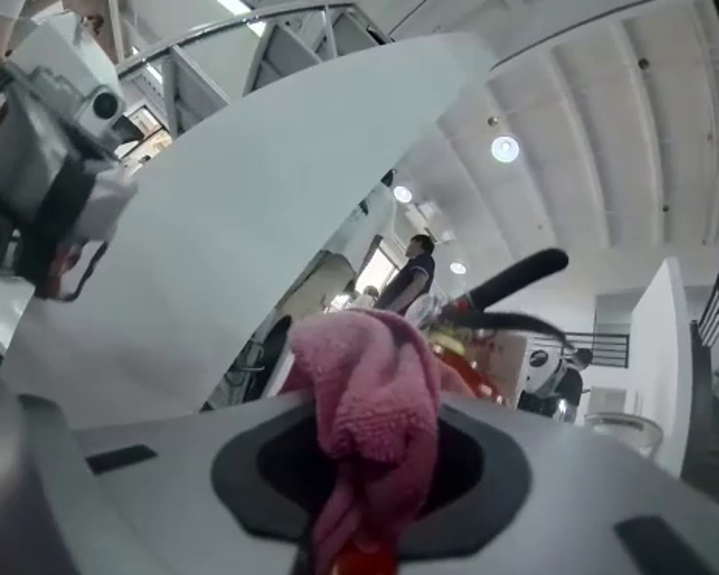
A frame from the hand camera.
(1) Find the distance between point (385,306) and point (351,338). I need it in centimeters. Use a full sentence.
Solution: Between point (385,306) and point (351,338), the distance is 146.6 centimetres.
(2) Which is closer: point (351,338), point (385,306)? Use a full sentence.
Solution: Between point (385,306) and point (351,338), the nearer to the camera turns out to be point (351,338).
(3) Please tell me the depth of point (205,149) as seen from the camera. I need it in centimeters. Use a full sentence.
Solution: Relative to the camera, point (205,149) sits at a depth of 25.0 centimetres.
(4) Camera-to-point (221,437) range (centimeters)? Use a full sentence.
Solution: Looking through the camera, point (221,437) is about 6.2 centimetres away.
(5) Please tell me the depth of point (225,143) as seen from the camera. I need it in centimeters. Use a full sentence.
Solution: Along the camera's viewing axis, point (225,143) is 26.3 centimetres out.
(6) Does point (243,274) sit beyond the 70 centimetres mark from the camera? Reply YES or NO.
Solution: NO
